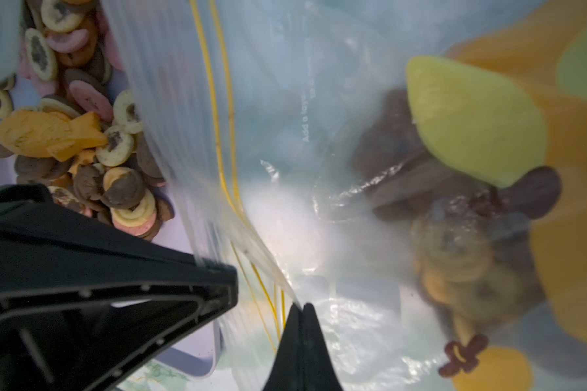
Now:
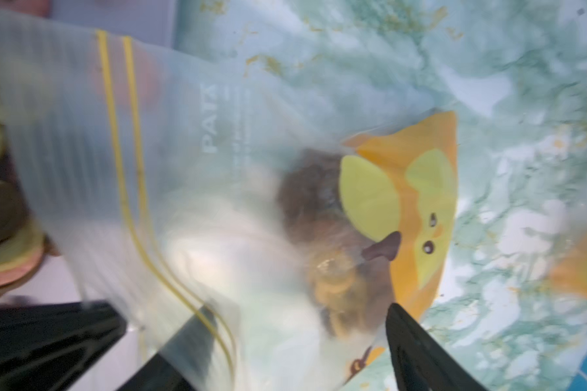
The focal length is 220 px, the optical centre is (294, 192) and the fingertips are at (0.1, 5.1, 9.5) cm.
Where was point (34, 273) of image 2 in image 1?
[156, 232]
